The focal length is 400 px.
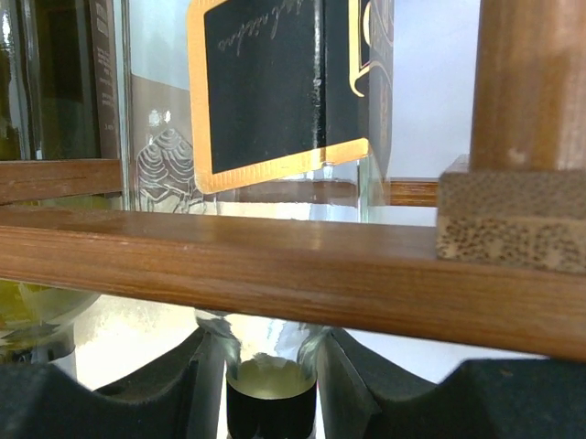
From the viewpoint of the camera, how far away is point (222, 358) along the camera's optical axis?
11.2 centimetres

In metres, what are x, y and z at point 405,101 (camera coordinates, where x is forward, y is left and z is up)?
(0.270, -0.075, 0.079)

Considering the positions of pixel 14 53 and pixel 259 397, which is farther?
pixel 14 53

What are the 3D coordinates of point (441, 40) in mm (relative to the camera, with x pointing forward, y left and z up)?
(249, -92, 110)

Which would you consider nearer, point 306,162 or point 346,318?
point 346,318

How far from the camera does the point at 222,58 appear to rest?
0.083 m

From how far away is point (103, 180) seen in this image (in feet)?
0.385

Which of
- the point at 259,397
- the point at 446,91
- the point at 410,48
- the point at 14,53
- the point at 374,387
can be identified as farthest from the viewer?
the point at 410,48

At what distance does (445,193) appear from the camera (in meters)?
0.045

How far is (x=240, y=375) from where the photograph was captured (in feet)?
0.335

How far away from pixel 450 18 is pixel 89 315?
28.4 cm

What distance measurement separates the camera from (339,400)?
0.092 metres

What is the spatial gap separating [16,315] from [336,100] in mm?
133

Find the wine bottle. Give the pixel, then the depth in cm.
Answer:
[285, 91], 8.0 cm

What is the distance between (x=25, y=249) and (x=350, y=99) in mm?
63

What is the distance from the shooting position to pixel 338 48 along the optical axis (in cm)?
7.8

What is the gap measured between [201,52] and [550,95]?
0.066 m

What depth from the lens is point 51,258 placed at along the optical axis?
5.8 cm
